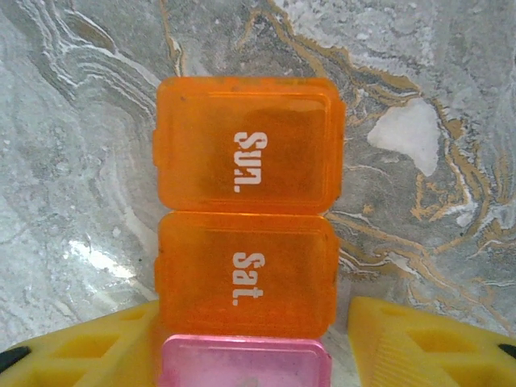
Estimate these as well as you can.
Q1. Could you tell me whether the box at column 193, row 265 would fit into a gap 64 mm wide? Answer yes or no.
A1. yes

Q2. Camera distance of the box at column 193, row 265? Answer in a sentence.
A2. The camera is separated from the box at column 193, row 265 by 68 mm.

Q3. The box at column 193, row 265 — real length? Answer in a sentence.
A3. The longest visible dimension of the box at column 193, row 265 is 40 mm.

